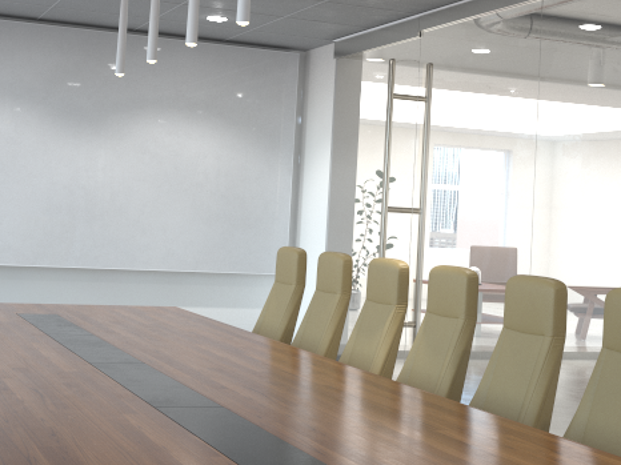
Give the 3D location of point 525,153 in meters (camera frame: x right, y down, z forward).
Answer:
(1.62, -0.59, 8.82)

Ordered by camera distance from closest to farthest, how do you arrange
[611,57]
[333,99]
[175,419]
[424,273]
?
[175,419], [611,57], [424,273], [333,99]

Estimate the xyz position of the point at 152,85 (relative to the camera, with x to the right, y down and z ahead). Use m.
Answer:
(-1.67, -1.55, 12.50)

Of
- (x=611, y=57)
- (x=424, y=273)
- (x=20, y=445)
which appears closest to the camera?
(x=20, y=445)

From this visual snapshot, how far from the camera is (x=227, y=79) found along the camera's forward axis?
12.8 m

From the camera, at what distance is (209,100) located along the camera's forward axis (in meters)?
12.7

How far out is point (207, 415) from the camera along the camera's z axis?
4.28 m

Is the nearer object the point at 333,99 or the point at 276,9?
the point at 276,9

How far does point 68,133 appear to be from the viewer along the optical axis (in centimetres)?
1219

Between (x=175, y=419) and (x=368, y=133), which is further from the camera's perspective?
(x=368, y=133)

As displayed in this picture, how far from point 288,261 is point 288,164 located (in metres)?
4.84

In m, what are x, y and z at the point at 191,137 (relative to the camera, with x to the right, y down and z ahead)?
(-1.28, -1.02, 12.67)

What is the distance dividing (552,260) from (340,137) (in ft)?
13.7

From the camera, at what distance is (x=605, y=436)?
4.69 metres

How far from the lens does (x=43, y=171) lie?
12.1 m

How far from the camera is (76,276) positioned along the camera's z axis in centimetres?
1248

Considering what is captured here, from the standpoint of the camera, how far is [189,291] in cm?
1294

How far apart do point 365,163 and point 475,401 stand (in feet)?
20.1

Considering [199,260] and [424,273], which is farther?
[199,260]

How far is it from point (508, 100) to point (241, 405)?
5.17m

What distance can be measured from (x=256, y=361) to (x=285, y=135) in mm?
7365

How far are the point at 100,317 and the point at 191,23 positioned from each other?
2.03 m

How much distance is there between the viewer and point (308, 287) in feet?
42.3
